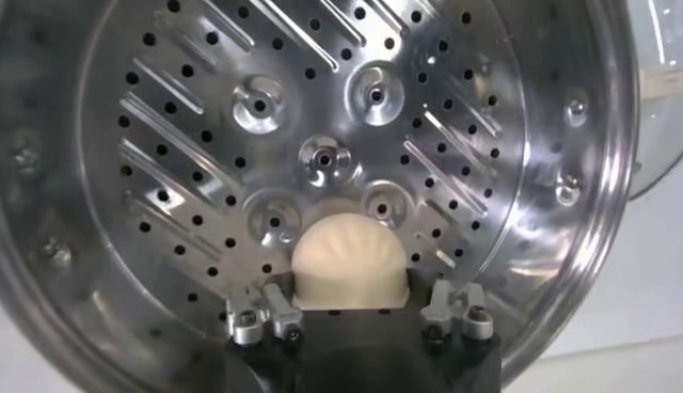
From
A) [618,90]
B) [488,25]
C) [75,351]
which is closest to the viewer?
[75,351]

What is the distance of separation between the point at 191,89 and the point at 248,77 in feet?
0.10

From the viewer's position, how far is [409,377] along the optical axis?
129 millimetres

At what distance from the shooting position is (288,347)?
5.88 inches

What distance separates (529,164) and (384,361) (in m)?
0.17

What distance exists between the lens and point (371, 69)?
0.21 m

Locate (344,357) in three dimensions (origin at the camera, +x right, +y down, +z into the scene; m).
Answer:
(0.000, 0.062, 0.142)

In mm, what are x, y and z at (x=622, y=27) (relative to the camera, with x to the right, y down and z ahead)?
(139, -87, 173)

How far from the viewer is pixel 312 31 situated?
0.20 metres

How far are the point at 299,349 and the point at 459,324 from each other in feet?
0.25

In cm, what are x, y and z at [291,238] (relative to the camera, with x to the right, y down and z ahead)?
(-3.4, 2.3, 23.2)

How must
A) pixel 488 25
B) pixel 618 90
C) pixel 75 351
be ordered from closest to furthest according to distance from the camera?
pixel 75 351, pixel 618 90, pixel 488 25

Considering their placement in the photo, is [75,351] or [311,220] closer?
[75,351]

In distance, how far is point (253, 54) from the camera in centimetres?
19.7

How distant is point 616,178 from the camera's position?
0.628 ft

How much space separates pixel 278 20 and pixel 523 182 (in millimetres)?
184

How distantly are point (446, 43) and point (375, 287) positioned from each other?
15.9cm

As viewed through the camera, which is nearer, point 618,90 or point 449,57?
point 618,90

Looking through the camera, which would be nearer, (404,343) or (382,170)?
(404,343)

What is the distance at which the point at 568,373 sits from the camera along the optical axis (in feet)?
1.39

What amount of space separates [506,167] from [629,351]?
0.38 metres

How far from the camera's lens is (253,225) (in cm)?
22.0

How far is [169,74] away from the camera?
0.19 metres
